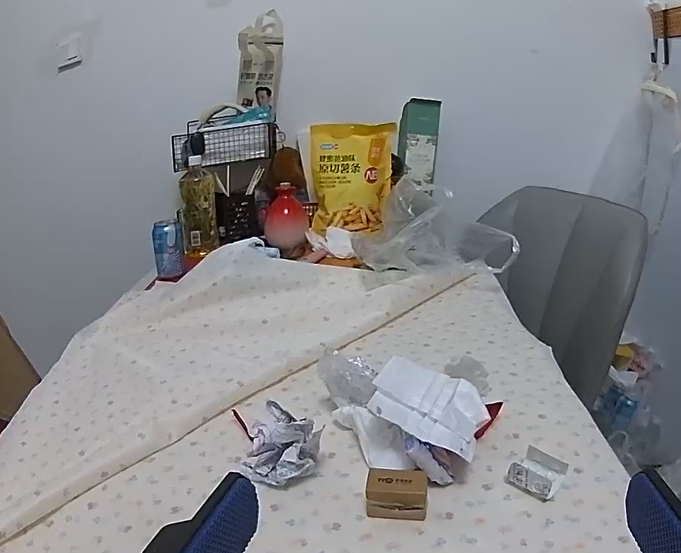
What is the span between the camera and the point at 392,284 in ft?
2.34

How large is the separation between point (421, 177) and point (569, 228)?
41.9cm

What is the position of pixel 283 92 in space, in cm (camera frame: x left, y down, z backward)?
(17.3, -50.4, -118.6)

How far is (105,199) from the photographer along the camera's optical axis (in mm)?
1245

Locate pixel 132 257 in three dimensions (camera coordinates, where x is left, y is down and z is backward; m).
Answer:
(0.636, -0.076, -1.296)

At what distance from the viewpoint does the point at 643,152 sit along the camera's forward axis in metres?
1.21

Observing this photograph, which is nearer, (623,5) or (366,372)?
(366,372)

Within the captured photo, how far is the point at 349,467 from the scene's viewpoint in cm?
38.1

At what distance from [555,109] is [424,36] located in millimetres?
447

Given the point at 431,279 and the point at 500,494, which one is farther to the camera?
the point at 431,279

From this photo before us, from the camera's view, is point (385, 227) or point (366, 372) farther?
point (385, 227)

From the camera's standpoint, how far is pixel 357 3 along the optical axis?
111.3 centimetres

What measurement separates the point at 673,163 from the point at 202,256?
129.6 cm

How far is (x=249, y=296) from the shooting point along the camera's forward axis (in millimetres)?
745

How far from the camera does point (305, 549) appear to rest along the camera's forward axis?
11.59 inches

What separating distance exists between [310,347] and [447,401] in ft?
0.74

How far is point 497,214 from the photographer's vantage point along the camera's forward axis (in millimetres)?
1092

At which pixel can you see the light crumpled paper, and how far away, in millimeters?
(282, 441), 347 millimeters
